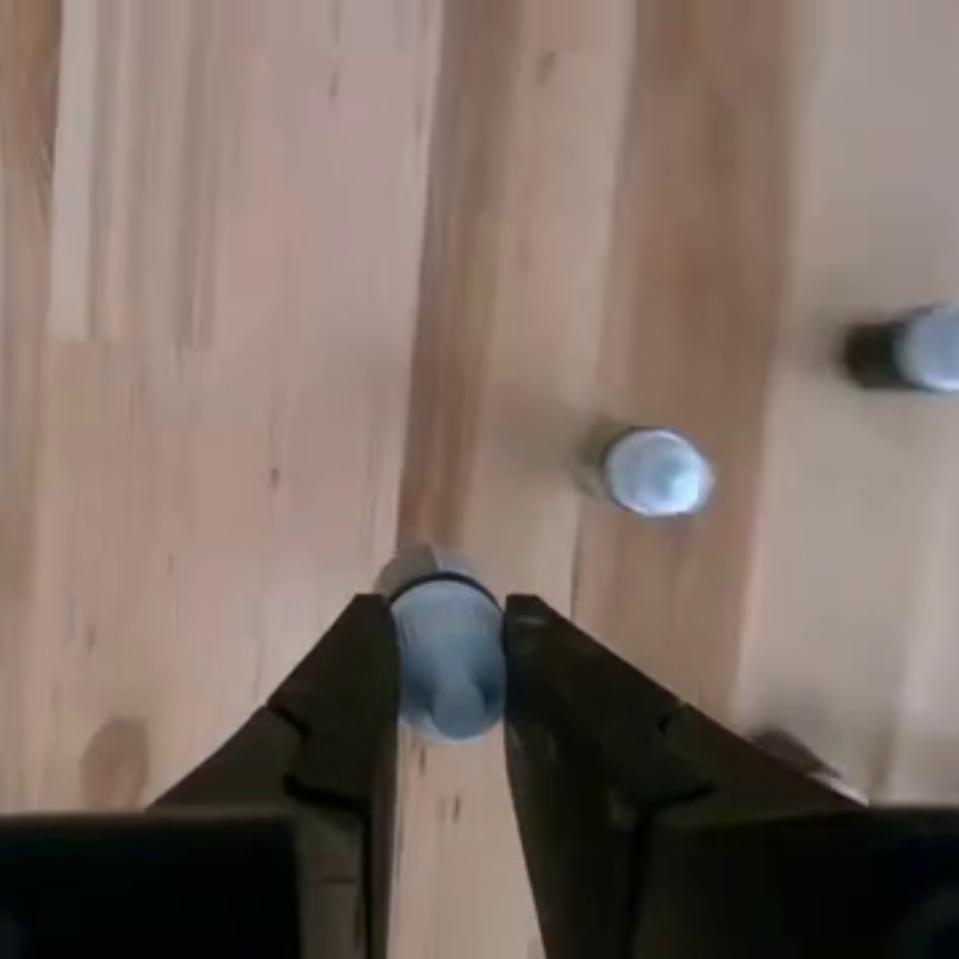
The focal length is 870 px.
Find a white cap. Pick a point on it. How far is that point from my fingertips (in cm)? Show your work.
Where the fingertips would meet: at (452, 629), depth: about 10.9 cm
White cap: at (656, 470), depth: about 17.2 cm
Ahead = object depth - fingertip depth = 17.2 - 10.9 = 6.3 cm
Right of the fingertips: about 4.7 cm
Down from the fingertips: about -2.1 cm
Total distance = sqrt(ahead^2 + right^2 + down^2) = sqrt(6.3^2 + 4.7^2 + (-2.1)^2) = 8.1 cm
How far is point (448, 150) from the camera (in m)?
0.20
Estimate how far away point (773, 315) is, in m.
0.21
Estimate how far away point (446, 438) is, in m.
0.21
